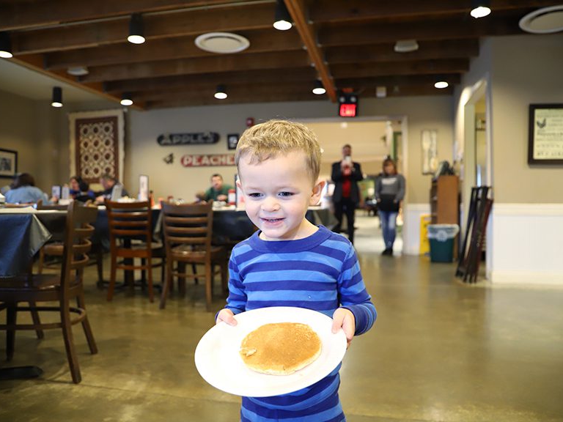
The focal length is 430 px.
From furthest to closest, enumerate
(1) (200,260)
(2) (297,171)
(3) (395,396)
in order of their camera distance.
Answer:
(1) (200,260) > (3) (395,396) > (2) (297,171)

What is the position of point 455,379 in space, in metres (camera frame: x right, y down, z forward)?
(0.84, 0.81, 2.03)

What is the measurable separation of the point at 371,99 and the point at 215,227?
4503mm

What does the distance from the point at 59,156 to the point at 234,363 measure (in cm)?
896

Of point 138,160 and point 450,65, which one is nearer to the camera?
point 450,65

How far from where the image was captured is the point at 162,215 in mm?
3710

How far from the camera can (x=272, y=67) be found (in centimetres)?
553

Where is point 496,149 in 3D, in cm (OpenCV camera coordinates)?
(228, -66, 444)

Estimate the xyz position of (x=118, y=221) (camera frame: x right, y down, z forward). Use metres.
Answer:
(-1.45, 0.09, 3.84)

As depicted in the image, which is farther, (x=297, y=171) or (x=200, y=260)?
(x=200, y=260)

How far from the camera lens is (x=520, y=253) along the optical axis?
445cm

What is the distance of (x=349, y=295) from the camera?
3.07 feet

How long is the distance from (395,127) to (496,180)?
5.64 m

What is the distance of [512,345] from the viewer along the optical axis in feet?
8.19

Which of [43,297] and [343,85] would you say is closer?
[43,297]

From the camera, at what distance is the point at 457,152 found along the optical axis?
21.5ft

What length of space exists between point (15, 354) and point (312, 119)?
592 centimetres

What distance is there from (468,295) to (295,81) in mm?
4125

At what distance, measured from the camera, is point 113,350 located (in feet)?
8.27

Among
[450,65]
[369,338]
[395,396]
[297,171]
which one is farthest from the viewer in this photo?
[450,65]

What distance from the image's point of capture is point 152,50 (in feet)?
17.3

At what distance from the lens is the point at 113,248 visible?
3.84 metres

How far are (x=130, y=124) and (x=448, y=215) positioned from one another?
5.92 metres
